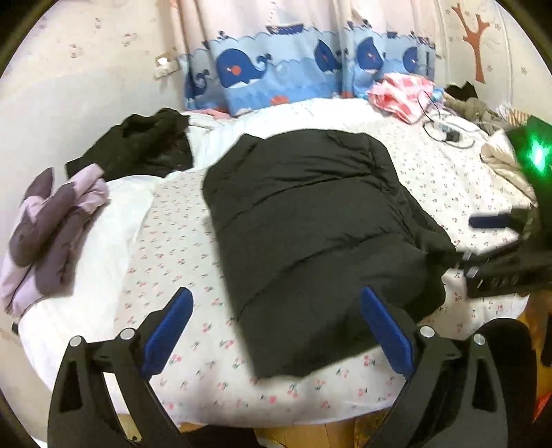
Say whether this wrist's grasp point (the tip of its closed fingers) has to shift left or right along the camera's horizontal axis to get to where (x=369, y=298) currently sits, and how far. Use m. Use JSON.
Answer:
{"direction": "right", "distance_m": 0.048}

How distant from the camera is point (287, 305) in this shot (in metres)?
0.157

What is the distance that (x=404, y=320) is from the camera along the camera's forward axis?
7.2 centimetres

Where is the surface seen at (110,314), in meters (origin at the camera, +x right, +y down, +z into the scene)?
(-0.281, 0.141, 0.256)

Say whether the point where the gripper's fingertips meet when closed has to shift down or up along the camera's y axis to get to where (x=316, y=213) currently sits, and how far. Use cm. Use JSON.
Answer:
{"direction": "up", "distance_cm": 5.1}

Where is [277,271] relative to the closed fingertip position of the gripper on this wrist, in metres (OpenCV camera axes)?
(0.001, -0.001, 0.045)

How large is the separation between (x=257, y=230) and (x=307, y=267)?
7.4 cm

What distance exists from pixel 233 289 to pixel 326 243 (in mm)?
104

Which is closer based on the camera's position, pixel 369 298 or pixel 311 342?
pixel 369 298

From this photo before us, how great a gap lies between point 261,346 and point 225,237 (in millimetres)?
140

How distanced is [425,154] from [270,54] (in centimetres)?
90.0

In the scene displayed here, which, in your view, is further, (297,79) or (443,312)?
(297,79)

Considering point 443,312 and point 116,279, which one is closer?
point 443,312

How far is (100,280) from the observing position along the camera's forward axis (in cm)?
28.5

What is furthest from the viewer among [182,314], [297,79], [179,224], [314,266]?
[297,79]

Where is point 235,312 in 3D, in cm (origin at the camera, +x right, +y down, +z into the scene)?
(-4.2, 8.3, 20.2)

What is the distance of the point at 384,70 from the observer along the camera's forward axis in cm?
84.4

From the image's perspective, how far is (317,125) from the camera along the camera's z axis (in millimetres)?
773

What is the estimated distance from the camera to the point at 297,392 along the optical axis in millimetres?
191

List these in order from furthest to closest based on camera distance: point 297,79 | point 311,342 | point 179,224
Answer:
1. point 297,79
2. point 179,224
3. point 311,342

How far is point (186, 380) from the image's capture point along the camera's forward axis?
0.675 ft

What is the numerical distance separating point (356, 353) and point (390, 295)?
0.330ft

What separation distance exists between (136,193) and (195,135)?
1.408ft

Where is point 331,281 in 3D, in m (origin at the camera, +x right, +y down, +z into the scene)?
(0.040, 0.037, 0.150)

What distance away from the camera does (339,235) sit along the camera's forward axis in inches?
6.84

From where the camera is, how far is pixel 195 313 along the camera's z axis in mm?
279

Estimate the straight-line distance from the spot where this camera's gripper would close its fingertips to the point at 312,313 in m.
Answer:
0.039
